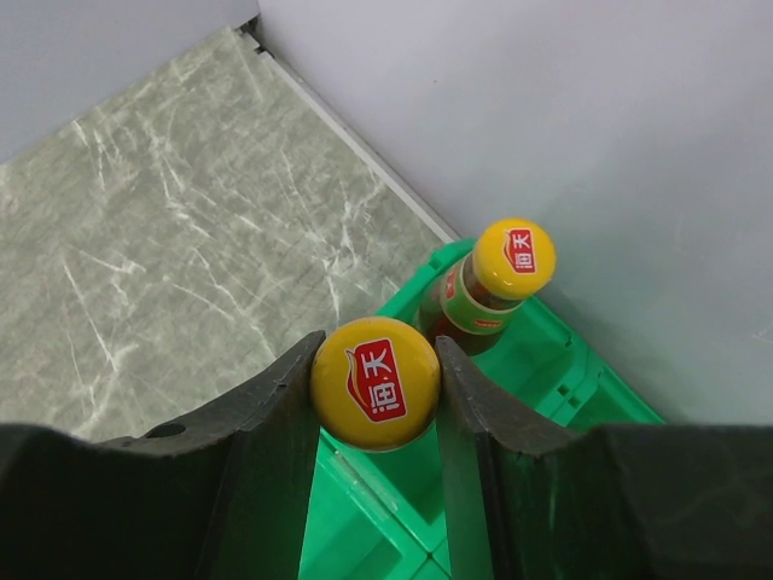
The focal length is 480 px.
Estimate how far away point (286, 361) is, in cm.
11.7
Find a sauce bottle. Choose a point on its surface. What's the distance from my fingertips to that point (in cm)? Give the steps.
Where the fingertips would meet: pixel (378, 347), depth ≈ 14.9 cm
Sauce bottle: pixel (471, 302), depth ≈ 22.2 cm
Forward = object depth - fingertip depth = 22.2 - 14.9 = 7.3 cm
Right of the fingertips ≈ 4.1 cm
Down from the fingertips ≈ -1.2 cm
Total distance = √(forward² + right² + down²) = √(7.3² + 4.1² + (-1.2)²) = 8.5 cm
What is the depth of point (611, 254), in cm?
30.3
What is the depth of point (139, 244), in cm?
37.8
